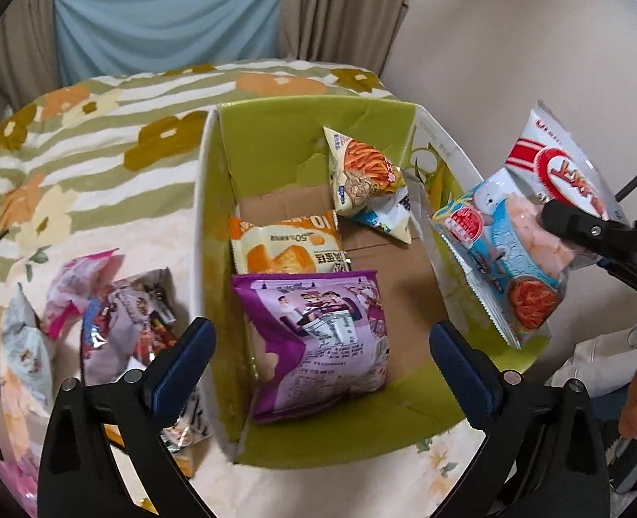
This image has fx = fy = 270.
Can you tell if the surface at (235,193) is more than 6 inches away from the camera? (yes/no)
yes
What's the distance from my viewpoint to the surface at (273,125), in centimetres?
roughly 26.0 centimetres
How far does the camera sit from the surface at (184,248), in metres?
roughly 0.280 metres
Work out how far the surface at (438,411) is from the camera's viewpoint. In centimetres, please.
roughly 14.4 centimetres
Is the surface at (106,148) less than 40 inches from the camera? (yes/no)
yes
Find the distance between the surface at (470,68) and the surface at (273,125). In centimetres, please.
roughly 84.7 centimetres
